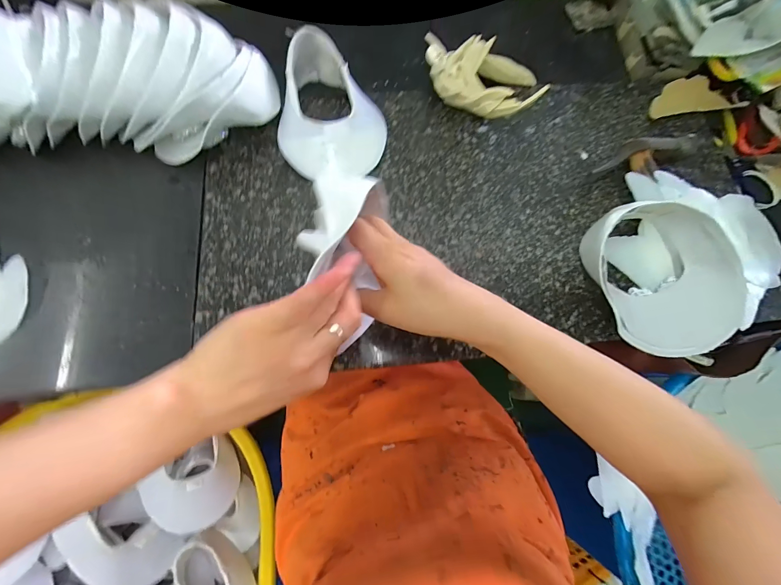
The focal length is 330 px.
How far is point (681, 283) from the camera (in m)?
0.308
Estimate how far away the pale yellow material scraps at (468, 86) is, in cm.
41.8
